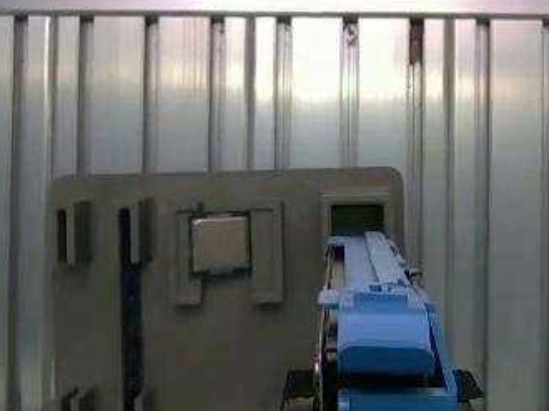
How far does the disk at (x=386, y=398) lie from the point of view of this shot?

123 mm

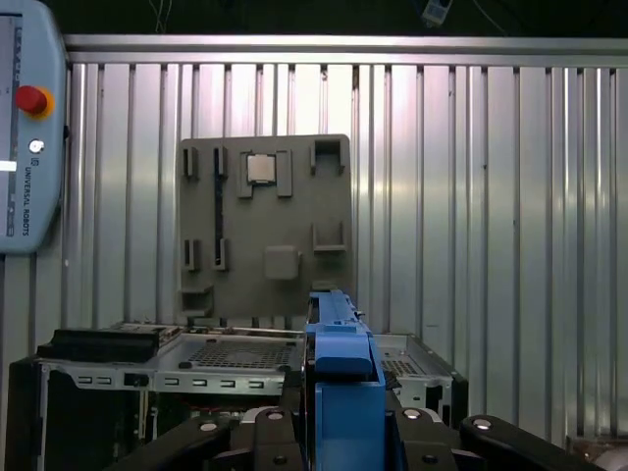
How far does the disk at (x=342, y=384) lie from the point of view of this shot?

123 mm

